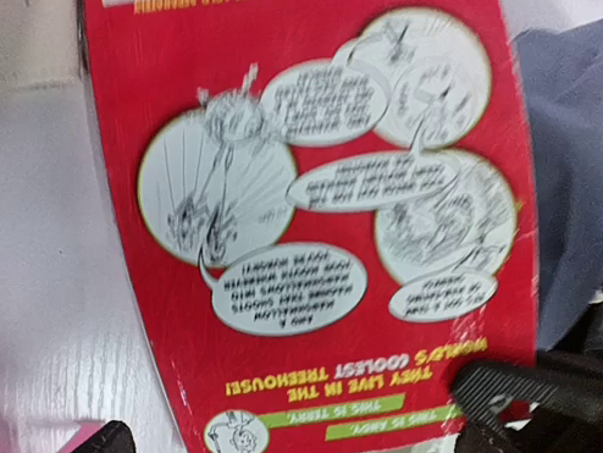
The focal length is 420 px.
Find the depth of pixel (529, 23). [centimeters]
~25 centimeters
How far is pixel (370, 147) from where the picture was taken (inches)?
~4 inches
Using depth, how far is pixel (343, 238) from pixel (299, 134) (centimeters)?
~3 centimeters
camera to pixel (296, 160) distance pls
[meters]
~0.11 meters
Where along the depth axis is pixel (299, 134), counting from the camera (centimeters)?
~11 centimeters
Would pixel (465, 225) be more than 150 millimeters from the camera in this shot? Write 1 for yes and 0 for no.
0
